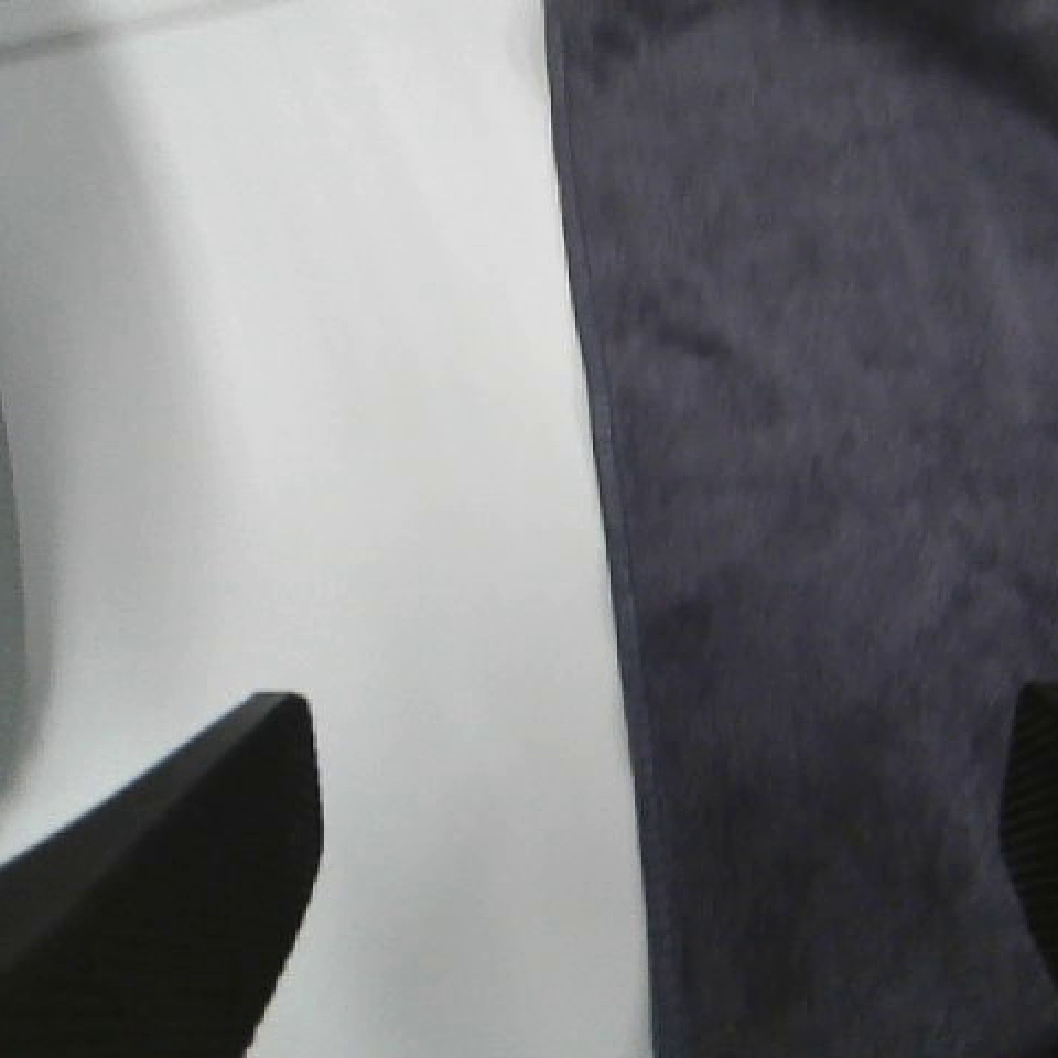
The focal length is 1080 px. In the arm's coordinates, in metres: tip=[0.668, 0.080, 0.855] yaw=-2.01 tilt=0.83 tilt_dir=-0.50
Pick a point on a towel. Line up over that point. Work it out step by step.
Towel: pixel (953, 441)
Where the gripper would land: (604, 894)
Error right in the image ≈ 0.089 m
Error up in the image ≈ 0.114 m
Image right, in the arm's axes = (cos(yaw), sin(yaw)) = (cos(-2.01), sin(-2.01)) = (-0.425, -0.905)
Image up, in the arm's axes = (-sin(yaw), cos(yaw)) = (0.905, -0.425)
Move = error right · image right + error up · image up = 0.089 · (-0.425, -0.905) + 0.114 · (0.905, -0.425) = (0.065, -0.129) m
Target = tip + move = (0.668, 0.080) + (0.065, -0.129) = (0.733, -0.049) m
Length of the move = √(0.065² + (-0.129)²) = 0.144 m
Lined up before the move (within 0.02 m)? 0.144 ≥ 0.02, so no
